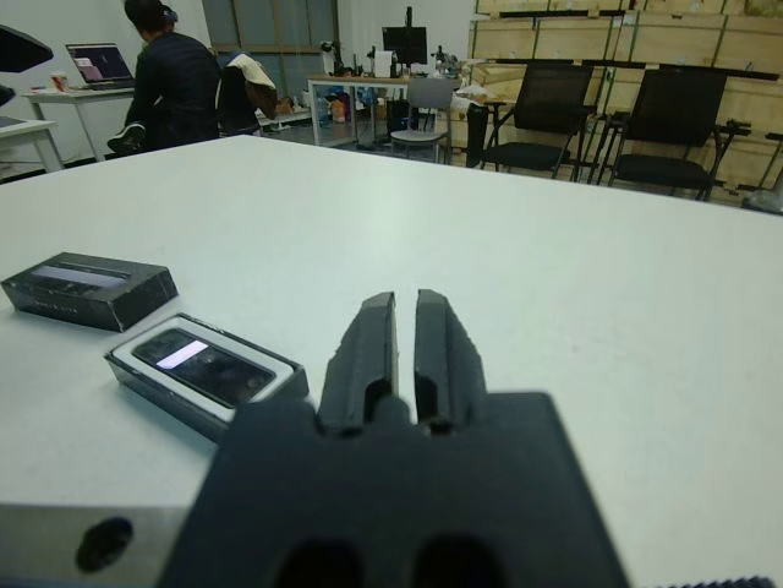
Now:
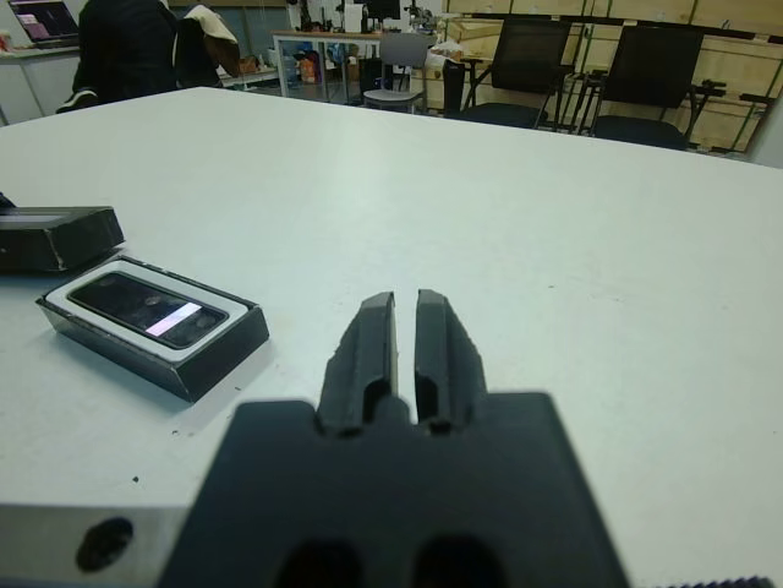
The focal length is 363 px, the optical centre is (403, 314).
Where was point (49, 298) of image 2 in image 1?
[116, 353]
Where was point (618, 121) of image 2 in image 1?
[641, 160]
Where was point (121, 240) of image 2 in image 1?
[175, 295]
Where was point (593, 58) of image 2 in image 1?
[616, 99]
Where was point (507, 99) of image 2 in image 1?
[529, 139]
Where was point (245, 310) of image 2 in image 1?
[290, 371]
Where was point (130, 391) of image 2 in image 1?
[185, 444]
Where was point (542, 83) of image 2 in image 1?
[564, 124]
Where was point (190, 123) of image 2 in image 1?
[234, 172]
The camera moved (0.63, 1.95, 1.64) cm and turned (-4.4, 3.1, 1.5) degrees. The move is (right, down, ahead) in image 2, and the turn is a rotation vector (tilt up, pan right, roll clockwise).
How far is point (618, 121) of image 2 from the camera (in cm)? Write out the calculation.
Same point in image 1: (641, 160)
Lens distortion: small
Without the rotation = (641, 160) rotated by (4.4, -3.1, -1.5) degrees = (617, 126)
Shift in y = 126 - 121 = 5 px, too small to triangulate
Depth by eye ≈ 204.9 cm
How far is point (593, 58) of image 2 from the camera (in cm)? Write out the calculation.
Same point in image 1: (616, 99)
Lens distortion: small
Without the rotation = (616, 99) rotated by (4.4, -3.1, -1.5) degrees = (594, 61)
Shift in y = 61 - 58 = 3 px, too small to triangulate
Depth by eye ≈ 221.3 cm
